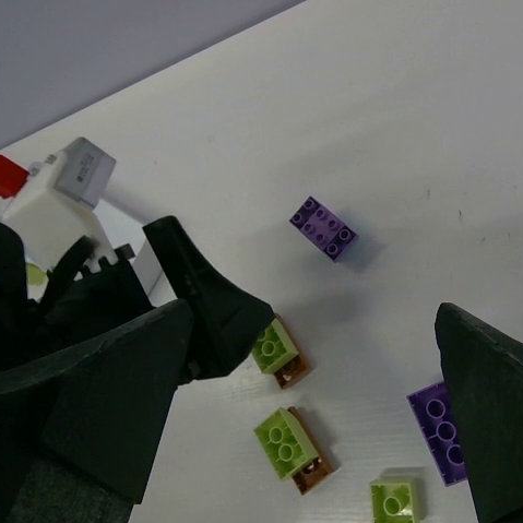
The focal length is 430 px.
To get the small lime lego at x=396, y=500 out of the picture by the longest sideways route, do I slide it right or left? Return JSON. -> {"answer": "left"}
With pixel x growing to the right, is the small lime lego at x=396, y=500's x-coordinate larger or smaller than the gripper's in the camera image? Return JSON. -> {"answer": "larger"}
